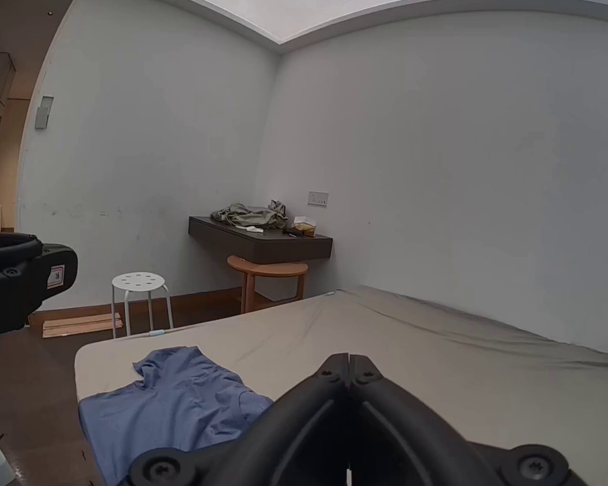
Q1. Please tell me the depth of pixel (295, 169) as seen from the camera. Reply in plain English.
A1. Maybe 2.05 m.

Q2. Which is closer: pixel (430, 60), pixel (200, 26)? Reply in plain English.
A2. Pixel (430, 60) is closest.

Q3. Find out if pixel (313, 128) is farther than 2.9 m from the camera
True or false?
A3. False

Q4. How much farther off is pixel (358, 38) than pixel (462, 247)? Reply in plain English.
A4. 0.41 m.

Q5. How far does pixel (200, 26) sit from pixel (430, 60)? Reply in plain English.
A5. About 1.75 m apart.

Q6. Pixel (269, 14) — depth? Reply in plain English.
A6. About 1.82 m from the camera.

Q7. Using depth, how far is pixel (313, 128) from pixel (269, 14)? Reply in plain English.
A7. I'd say 1.21 m.

